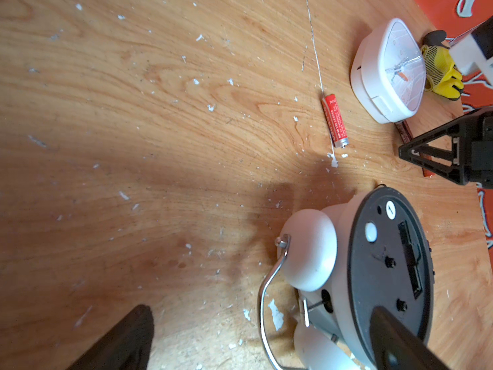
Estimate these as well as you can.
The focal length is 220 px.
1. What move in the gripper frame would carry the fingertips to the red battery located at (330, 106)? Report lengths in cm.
The fingertips will meet the red battery located at (330, 106) after a gripper-frame move of 6.2 cm to the right, 5.8 cm up and 16.5 cm forward.
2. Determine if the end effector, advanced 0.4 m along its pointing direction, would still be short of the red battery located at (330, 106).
no
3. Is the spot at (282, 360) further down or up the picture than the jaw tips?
The spot at (282, 360) is further down in the picture.
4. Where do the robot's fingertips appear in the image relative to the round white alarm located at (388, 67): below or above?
The robot's fingertips appear below the round white alarm located at (388, 67) in the image.
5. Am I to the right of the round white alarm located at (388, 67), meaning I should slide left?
no
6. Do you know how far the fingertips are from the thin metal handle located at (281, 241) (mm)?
Around 50 mm, I'd say.
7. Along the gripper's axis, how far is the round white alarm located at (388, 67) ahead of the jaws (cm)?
22.3 cm more.
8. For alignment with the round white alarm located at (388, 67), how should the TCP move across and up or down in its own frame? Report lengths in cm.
It's 13.7 cm to the right and 9.0 cm up.
